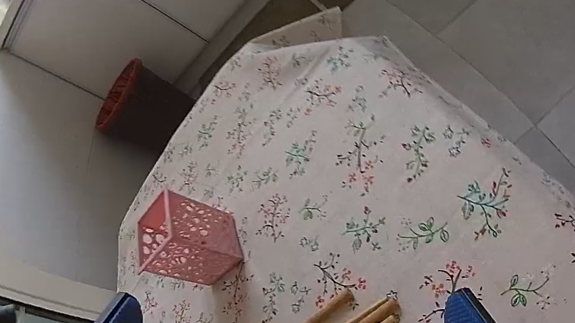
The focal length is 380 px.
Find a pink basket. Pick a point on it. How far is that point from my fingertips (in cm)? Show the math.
Where the fingertips would meet: at (297, 295), depth ≈ 12.9 cm
Pink basket: at (186, 239), depth ≈ 37.9 cm
Forward = object depth − fingertip depth = 37.9 − 12.9 = 25.0 cm
Right of the fingertips ≈ -11.2 cm
Down from the fingertips ≈ 1.2 cm
Distance = √(forward² + right² + down²) = √(25.0² + (-11.2)² + 1.2²) = 27.4 cm
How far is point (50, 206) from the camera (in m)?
0.815
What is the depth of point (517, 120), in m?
0.513
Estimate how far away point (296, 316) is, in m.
0.348
